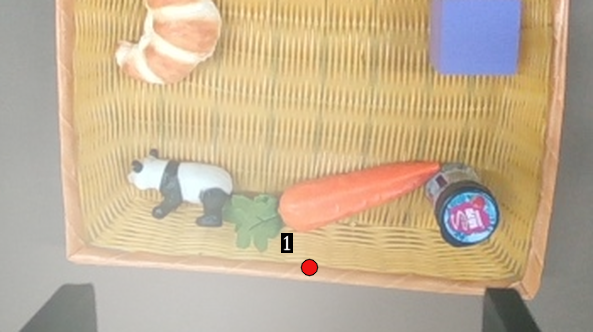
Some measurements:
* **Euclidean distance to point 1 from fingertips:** 39 centimeters
